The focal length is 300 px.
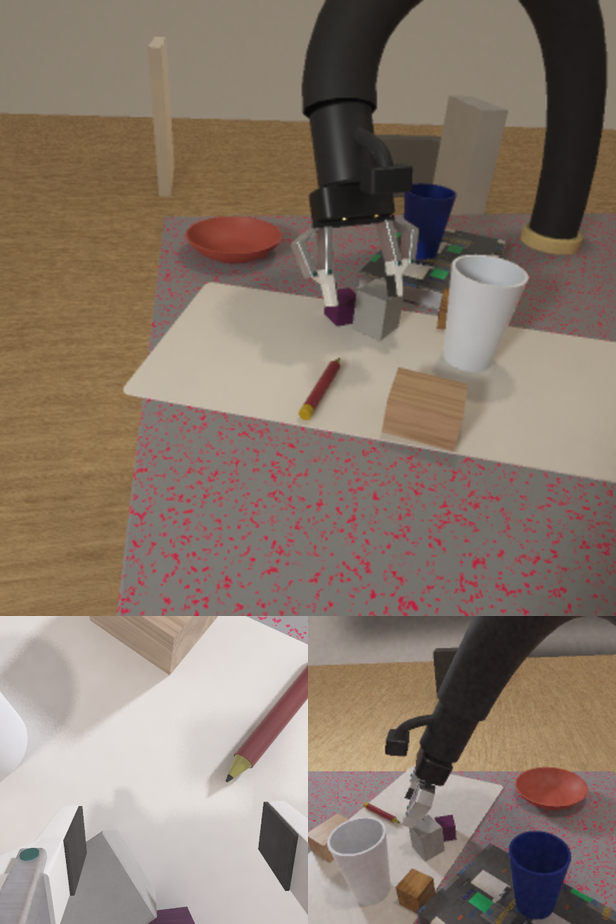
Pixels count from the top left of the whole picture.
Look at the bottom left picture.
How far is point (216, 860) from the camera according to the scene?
160 mm

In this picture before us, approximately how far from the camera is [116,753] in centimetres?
17.0

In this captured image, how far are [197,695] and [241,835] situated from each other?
82 millimetres

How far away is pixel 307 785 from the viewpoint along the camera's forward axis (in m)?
0.167

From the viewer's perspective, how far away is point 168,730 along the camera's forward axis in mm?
173

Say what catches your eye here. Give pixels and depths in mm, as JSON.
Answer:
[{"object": "block", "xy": [110, 890], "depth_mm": 109}, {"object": "marker", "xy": [283, 712], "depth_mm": 163}]

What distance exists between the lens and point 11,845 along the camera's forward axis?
16.0 cm

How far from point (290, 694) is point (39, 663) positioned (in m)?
0.145

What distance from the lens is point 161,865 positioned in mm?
159

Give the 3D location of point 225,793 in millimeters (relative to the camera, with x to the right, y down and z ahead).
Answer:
(39, 12, 166)

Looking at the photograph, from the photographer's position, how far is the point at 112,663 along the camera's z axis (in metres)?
0.181

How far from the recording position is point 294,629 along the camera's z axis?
0.187 m

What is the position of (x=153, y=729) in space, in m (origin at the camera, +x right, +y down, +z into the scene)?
(0.000, -0.023, 0.173)
